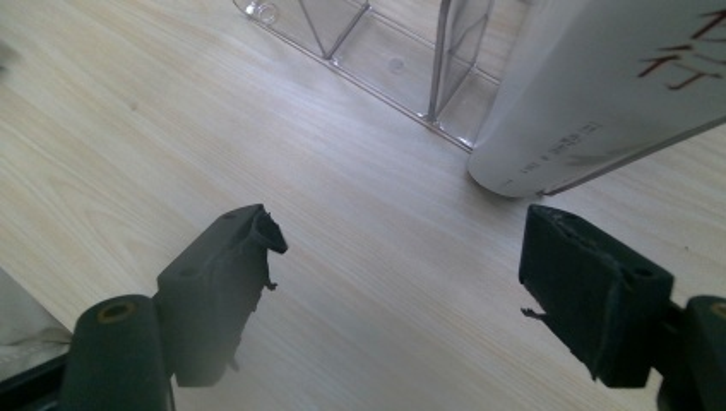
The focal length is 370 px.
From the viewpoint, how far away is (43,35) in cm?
29.1

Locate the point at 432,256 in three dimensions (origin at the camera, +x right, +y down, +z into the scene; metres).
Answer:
(0.042, 0.029, 0.219)

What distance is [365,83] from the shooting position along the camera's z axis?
0.240 m

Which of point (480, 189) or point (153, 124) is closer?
point (480, 189)

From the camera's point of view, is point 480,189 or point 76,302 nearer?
point 480,189

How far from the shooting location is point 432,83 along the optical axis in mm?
233

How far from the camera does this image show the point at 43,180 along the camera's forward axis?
273 mm

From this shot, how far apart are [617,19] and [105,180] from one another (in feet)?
0.994

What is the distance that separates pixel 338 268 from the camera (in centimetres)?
22.8

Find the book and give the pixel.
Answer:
(601, 88)

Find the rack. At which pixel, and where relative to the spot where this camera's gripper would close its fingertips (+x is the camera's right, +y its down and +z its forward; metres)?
(386,59), offset (0.007, -0.103, 0.128)

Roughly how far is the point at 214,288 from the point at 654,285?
0.258 ft

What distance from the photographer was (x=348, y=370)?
219 mm

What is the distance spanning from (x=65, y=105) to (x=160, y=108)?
0.267 ft

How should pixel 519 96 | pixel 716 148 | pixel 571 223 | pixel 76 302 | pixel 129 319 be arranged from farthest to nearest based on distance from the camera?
pixel 76 302 > pixel 716 148 > pixel 519 96 > pixel 571 223 > pixel 129 319

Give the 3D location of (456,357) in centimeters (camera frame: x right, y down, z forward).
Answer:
(5.4, 8.5, 21.0)

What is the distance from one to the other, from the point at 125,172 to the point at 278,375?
0.177 meters

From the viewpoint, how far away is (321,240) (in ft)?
0.761

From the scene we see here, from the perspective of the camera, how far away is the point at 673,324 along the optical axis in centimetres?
6.5
